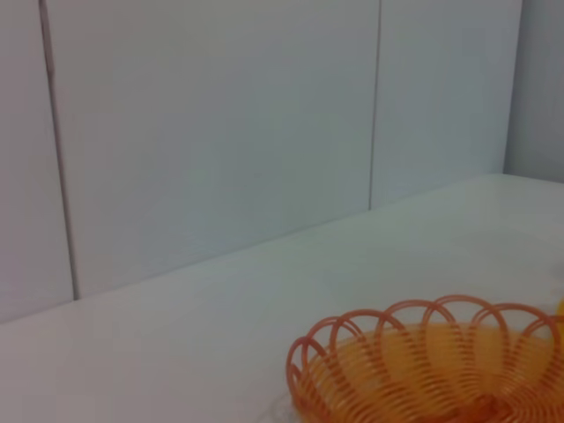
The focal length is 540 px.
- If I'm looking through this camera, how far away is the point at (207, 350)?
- Around 37.4 cm.
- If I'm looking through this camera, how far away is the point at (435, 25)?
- Around 69.4 cm.
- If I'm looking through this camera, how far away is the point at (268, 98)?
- Around 53.3 cm.
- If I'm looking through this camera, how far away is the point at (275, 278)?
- Around 49.1 cm.
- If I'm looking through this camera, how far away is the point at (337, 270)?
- Around 50.6 cm.
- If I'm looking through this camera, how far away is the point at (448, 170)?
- Around 80.7 cm.
